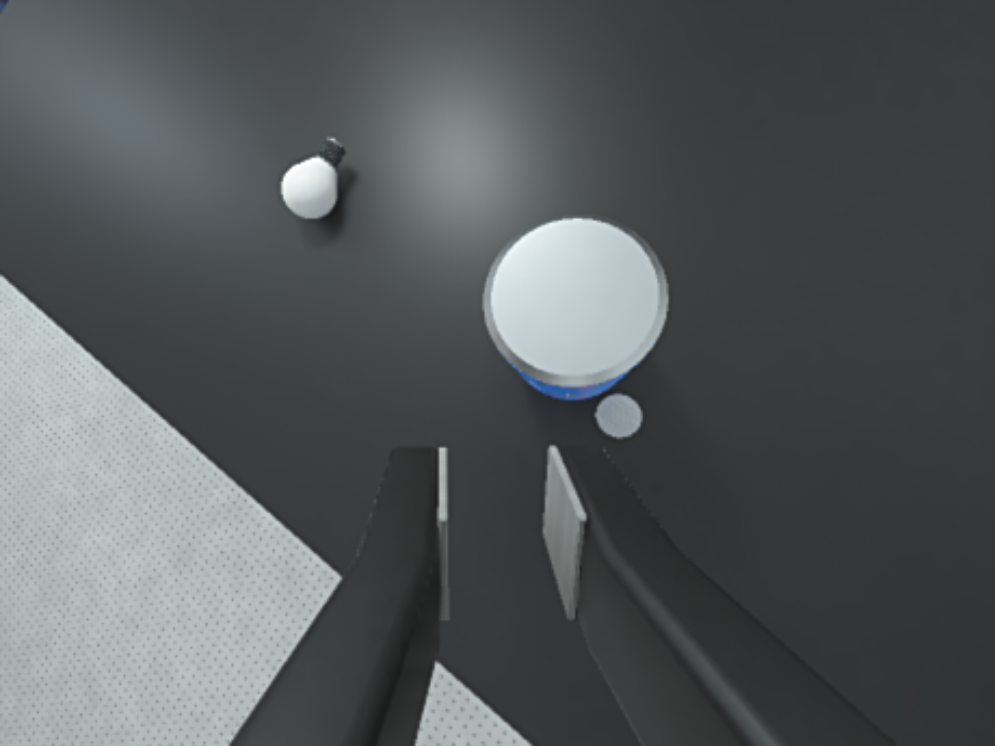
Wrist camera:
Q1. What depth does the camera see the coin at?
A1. 28.3 centimeters

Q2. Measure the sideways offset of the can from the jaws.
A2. right by 4.3 centimeters

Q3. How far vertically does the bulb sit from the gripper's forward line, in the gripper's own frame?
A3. up by 6.1 centimeters

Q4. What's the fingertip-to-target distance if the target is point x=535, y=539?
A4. 21.4 centimeters

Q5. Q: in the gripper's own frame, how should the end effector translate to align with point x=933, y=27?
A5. right by 27.1 centimeters and up by 14.5 centimeters

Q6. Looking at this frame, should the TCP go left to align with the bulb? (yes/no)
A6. yes

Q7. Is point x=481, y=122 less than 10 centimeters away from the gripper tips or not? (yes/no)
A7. no

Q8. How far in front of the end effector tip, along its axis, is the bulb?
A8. 26.4 centimeters

